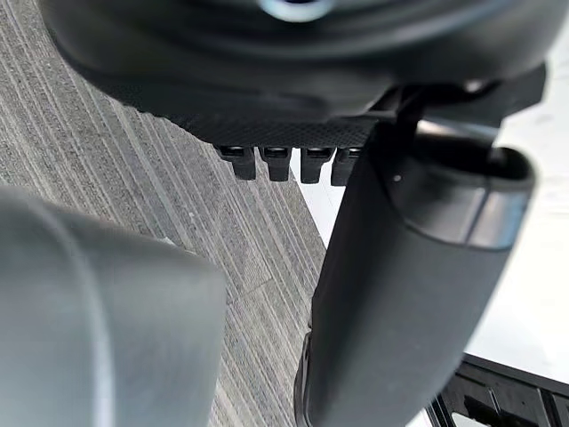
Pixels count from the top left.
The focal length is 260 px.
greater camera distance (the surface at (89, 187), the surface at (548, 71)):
The surface at (89, 187).
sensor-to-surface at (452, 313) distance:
0.046m.
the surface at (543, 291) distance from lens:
0.284m.
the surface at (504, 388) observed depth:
0.375m.
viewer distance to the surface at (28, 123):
0.410m.
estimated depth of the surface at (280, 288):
0.562m.
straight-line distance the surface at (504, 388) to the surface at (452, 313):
0.476m.
